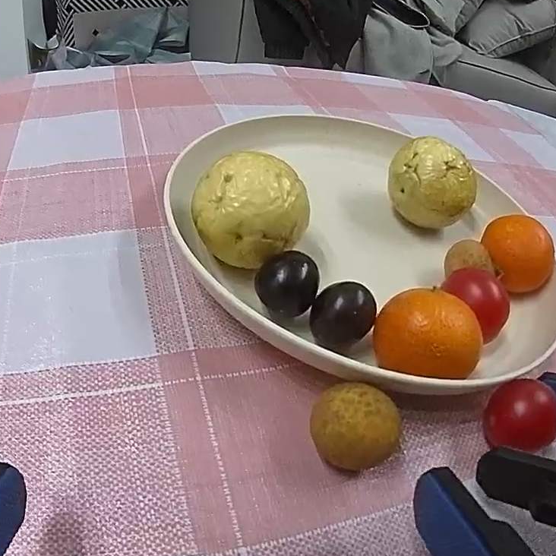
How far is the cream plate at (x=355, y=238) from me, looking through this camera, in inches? 8.7 in.
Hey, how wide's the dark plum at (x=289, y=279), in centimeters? 2.3 cm.
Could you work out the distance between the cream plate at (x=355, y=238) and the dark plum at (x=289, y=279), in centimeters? 7.7 cm.
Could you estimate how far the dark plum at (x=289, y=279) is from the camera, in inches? 6.4 in.
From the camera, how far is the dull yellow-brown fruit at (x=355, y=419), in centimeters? 13.0 cm.
